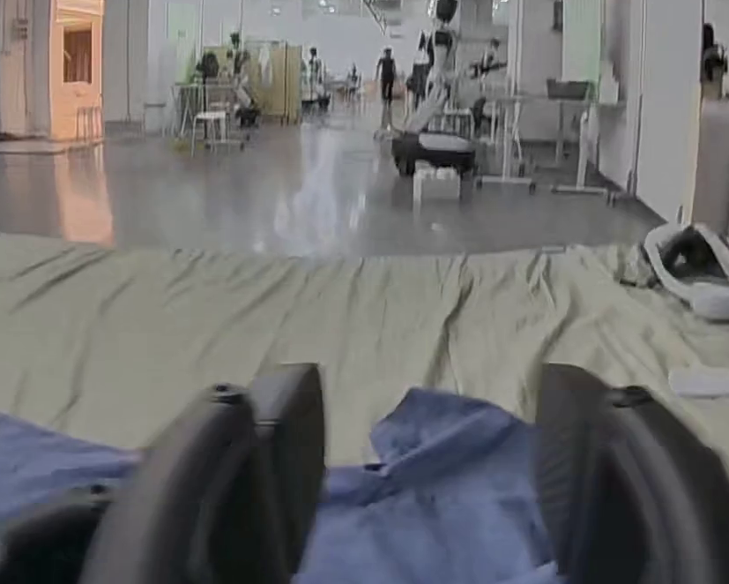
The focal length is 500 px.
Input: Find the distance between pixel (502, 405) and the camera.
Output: 2 ft
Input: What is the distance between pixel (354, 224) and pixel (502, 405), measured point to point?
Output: 8 ft
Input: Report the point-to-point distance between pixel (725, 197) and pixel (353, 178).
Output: 12 ft
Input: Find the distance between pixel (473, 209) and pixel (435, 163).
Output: 3 ft
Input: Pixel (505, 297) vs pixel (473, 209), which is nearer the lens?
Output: pixel (505, 297)
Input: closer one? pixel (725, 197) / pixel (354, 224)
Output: pixel (725, 197)
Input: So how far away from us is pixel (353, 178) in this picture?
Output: 14 ft
